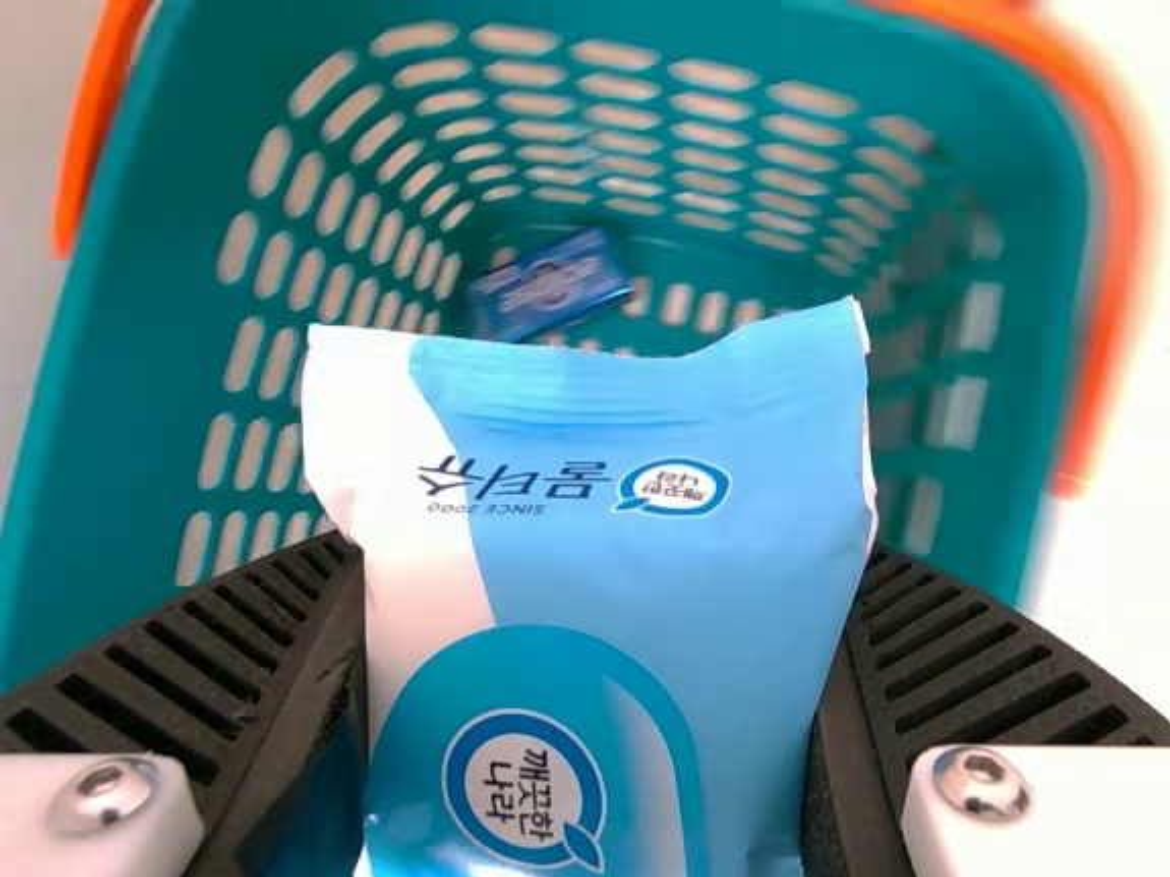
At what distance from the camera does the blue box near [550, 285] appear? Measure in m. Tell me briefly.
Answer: From where the picture was taken, the blue box near [550, 285] is about 0.381 m away.
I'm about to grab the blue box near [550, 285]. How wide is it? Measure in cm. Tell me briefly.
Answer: Side to side, the width of the blue box near [550, 285] is about 4.0 cm.
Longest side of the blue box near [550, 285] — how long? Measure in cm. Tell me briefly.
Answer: Measured end to end, the blue box near [550, 285] is approximately 7.8 cm.
